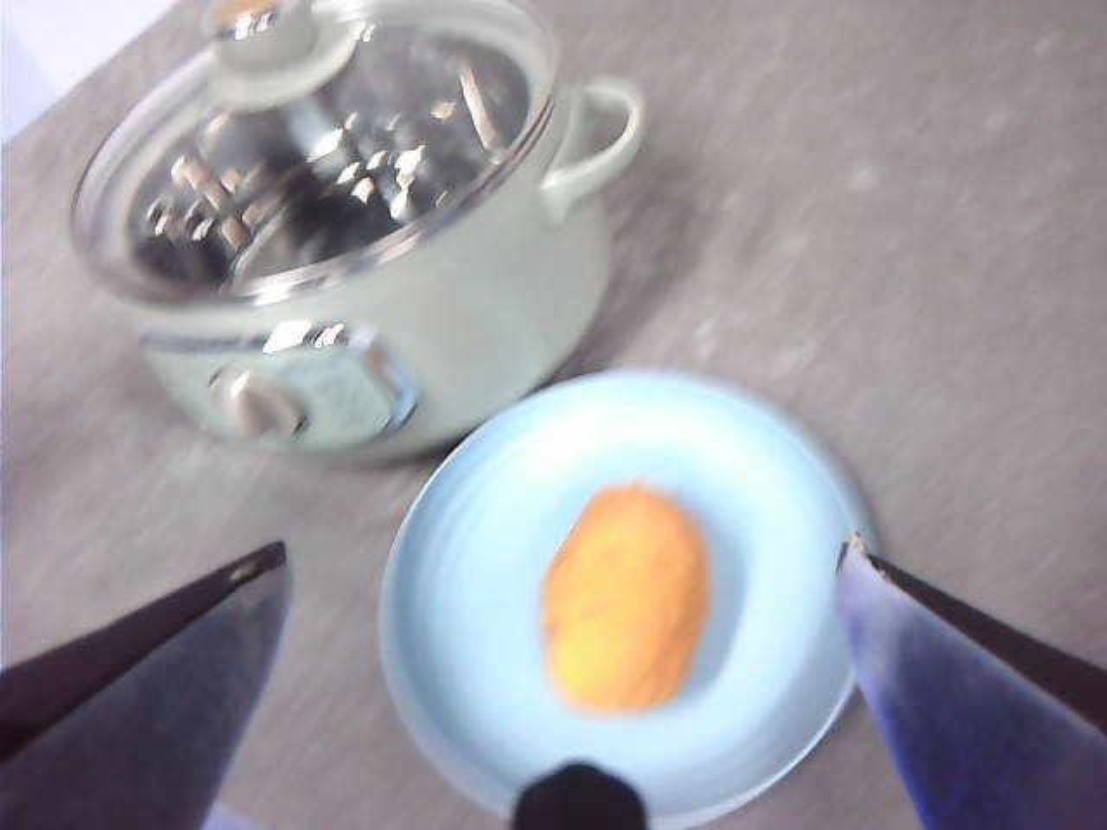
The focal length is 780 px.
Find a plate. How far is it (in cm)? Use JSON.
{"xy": [774, 505], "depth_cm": 34.3}
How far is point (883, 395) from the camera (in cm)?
36.9
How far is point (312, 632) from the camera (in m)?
0.365
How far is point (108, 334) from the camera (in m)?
0.535
